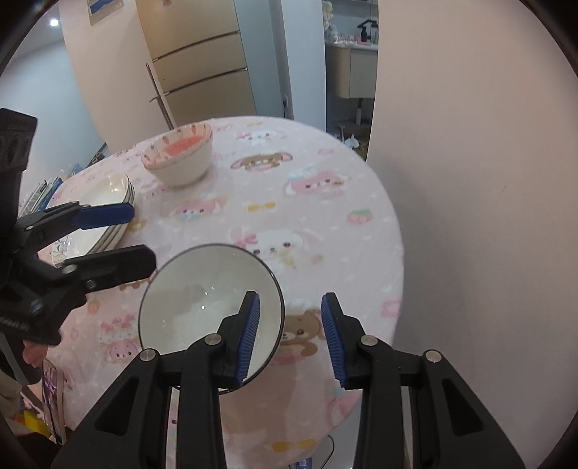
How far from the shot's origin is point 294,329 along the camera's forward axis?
18.5 cm

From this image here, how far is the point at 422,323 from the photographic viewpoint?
1.383ft

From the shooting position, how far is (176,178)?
29.0cm

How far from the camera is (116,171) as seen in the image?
1.364ft

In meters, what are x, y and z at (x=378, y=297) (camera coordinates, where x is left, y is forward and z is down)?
(-0.086, 0.193, 0.053)

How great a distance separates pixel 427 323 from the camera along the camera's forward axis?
401 millimetres

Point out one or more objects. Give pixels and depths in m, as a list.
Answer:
- pink-lined bowl [179,159]: 0.259 m
- white bowl [202,299]: 0.188 m
- fridge [202,65]: 0.871 m
- plain wall [470,180]: 0.230 m
- table [325,180]: 0.295 m

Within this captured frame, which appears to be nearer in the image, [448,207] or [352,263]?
[352,263]

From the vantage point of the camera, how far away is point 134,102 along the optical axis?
119.5 cm

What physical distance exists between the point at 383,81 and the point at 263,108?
1.59m

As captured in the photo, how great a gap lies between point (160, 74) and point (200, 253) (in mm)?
1326

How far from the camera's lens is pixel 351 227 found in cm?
24.3

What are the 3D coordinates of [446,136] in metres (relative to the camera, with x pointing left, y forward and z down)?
(-0.246, 0.250, -0.161)

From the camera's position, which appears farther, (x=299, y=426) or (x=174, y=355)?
(x=299, y=426)

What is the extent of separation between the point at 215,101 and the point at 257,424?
141.2 cm

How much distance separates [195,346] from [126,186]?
33.5 cm

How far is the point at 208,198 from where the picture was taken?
0.976 feet

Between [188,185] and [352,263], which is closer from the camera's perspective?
[352,263]
